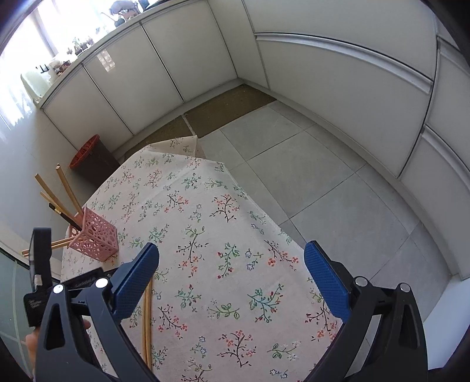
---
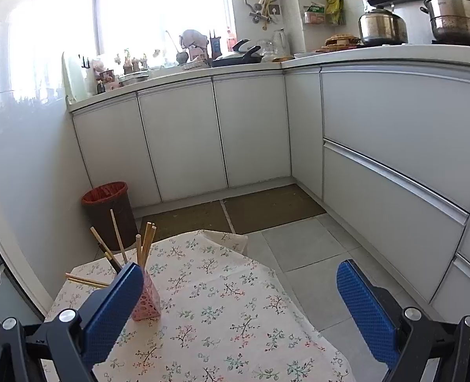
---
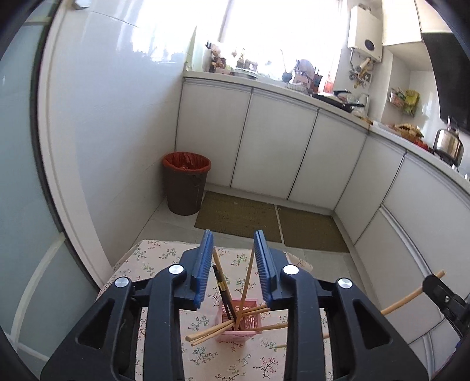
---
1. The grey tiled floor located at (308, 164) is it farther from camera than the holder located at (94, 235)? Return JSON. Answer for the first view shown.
{"answer": true}
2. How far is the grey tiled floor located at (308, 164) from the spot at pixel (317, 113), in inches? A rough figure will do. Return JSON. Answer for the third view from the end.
{"answer_in": 9}
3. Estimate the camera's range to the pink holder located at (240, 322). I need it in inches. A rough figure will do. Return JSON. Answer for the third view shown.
{"answer_in": 11}
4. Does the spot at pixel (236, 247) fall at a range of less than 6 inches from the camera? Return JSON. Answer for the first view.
{"answer": false}
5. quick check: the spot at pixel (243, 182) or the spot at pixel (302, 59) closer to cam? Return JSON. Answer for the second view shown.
{"answer": "spot at pixel (302, 59)"}
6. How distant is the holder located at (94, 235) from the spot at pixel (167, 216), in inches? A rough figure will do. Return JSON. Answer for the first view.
{"answer_in": 6}
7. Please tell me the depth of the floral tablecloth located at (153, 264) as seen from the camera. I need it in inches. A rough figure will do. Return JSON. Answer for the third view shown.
{"answer_in": 17}
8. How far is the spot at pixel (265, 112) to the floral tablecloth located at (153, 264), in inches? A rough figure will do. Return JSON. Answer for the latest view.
{"answer_in": 36}
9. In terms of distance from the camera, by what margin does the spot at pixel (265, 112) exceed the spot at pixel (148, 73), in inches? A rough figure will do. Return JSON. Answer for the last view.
{"answer_in": 16}
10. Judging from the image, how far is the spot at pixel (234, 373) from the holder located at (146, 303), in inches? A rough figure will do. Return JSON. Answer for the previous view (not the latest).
{"answer_in": 9}
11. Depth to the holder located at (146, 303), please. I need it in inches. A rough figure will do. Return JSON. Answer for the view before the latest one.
{"answer_in": 17}
